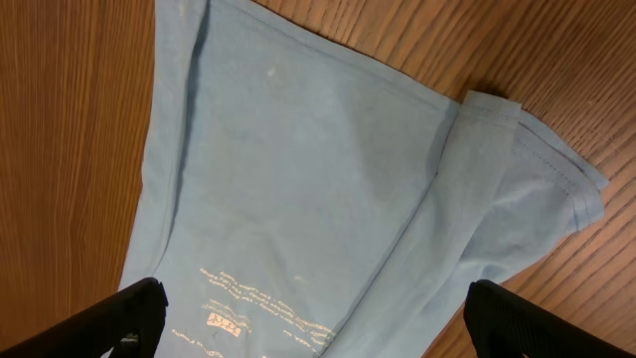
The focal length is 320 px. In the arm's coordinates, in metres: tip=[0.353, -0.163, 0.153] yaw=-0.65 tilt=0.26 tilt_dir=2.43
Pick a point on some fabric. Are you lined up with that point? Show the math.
Fabric: at (348, 194)
Spot straight below the gripper: (372, 142)
Offset right in the image: about -0.015 m
Offset up in the image: about -0.044 m
Image right, in the arm's axes = (cos(yaw), sin(yaw)) = (cos(-0.65), sin(-0.65)) = (0.796, -0.605)
Image up, in the arm's axes = (-sin(yaw), cos(yaw)) = (0.605, 0.796)
Move = offset right * image right + offset up * image up = -0.015 * (0.796, -0.605) + (-0.044) * (0.605, 0.796) = (-0.039, -0.026) m
New position = tip + move = (0.353, -0.163) + (-0.039, -0.026) = (0.314, -0.189) m
Distance to move = sqrt((-0.039)^2 + (-0.026)^2) = 0.047 m
Lined up (within 0.02 m)? 0.047 >= 0.02, so no
